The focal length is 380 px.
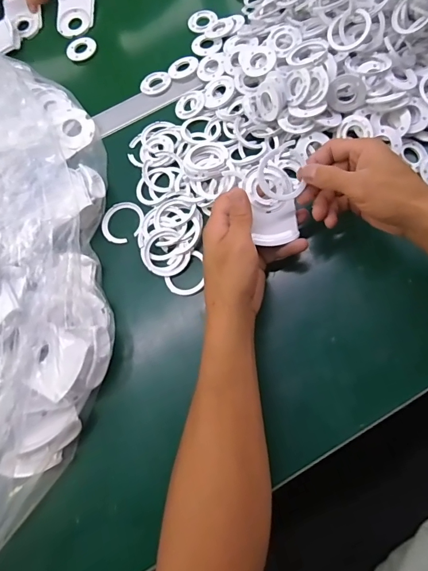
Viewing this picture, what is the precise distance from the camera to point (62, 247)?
1.353 ft

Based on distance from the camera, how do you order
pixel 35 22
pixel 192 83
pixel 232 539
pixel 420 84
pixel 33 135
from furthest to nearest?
pixel 35 22 > pixel 192 83 > pixel 33 135 > pixel 420 84 > pixel 232 539

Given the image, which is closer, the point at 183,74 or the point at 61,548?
the point at 61,548

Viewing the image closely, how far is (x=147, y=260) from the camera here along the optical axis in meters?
0.44

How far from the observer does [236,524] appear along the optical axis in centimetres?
32.5

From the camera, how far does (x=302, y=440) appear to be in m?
0.38

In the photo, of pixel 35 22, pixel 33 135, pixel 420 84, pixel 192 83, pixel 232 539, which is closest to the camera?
pixel 232 539

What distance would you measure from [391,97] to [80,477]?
0.50 metres

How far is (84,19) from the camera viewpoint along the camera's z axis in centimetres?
55.4

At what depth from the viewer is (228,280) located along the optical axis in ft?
1.13

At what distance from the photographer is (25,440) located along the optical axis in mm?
424

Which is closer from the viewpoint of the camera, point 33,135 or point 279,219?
point 279,219

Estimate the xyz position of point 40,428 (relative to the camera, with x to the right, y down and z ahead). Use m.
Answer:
(-0.161, 0.127, 0.428)

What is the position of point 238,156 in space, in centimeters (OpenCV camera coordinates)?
(3.2, -16.3, 44.7)

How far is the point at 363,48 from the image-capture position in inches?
14.62

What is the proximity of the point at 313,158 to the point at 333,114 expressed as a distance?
4.13 inches

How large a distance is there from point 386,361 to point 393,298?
0.06 metres

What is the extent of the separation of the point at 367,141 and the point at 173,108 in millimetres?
278

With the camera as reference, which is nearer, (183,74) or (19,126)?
(19,126)

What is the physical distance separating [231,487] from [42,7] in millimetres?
712

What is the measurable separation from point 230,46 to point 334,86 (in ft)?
0.59

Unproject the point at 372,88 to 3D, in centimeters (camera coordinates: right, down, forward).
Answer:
(18.0, -22.4, 37.6)

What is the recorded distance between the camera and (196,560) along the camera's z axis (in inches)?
12.66
